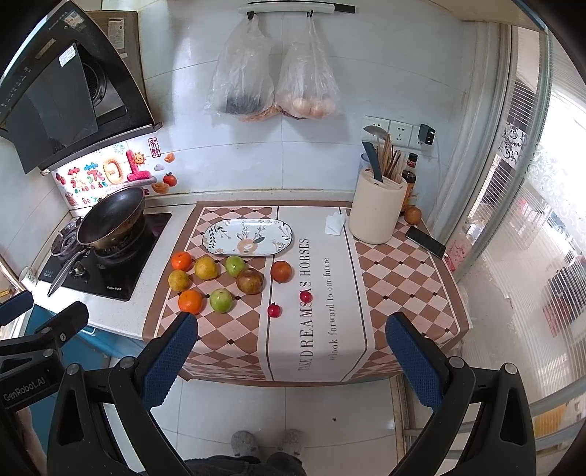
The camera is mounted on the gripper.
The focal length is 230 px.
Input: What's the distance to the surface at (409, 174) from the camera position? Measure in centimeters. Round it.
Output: about 66 cm
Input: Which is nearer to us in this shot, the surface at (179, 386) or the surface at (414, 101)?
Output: the surface at (414, 101)
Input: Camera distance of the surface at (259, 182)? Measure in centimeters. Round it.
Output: about 80 cm
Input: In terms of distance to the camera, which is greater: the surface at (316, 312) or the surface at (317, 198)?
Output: the surface at (317, 198)
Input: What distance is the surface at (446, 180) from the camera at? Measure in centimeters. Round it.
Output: about 65 cm
